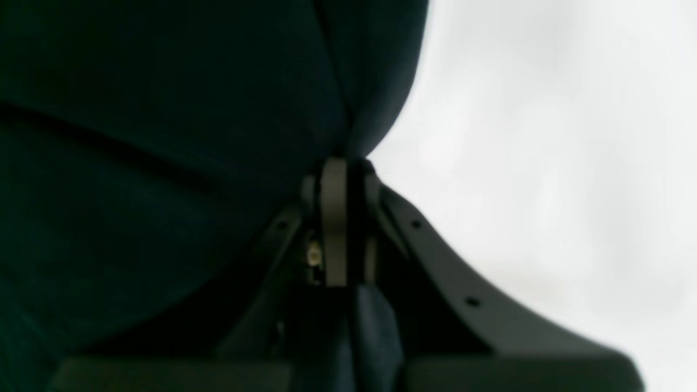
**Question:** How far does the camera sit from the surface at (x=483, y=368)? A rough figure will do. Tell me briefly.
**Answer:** Close to 4 centimeters.

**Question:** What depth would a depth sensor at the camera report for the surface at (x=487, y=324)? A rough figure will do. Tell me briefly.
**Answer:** Looks like 5 centimeters.

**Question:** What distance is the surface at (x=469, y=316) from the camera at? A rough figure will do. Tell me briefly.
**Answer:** Somewhere near 5 centimeters.

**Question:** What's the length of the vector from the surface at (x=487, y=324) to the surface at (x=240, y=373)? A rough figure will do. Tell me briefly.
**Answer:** Straight line: 4 centimeters.

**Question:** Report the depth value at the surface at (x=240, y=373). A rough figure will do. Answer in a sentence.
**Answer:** It's 4 centimeters away.

